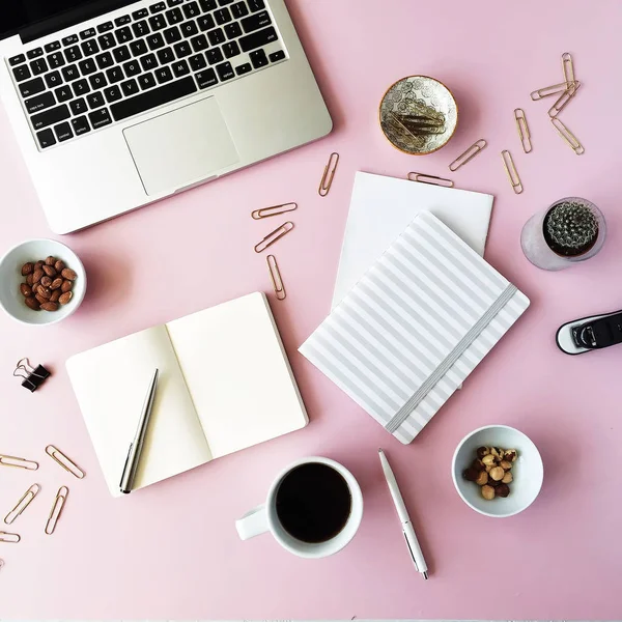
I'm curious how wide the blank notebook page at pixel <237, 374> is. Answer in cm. Maybe 10.7 cm.
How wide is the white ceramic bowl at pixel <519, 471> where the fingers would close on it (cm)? Best guess: 9.6 cm.
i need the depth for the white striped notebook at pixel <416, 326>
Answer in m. Depth: 0.924 m.
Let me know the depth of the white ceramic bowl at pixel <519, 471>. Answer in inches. Approximately 35.5 in.
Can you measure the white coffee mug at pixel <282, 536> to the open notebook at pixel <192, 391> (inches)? roughly 7.2 in
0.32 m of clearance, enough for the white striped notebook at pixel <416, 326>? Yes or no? yes
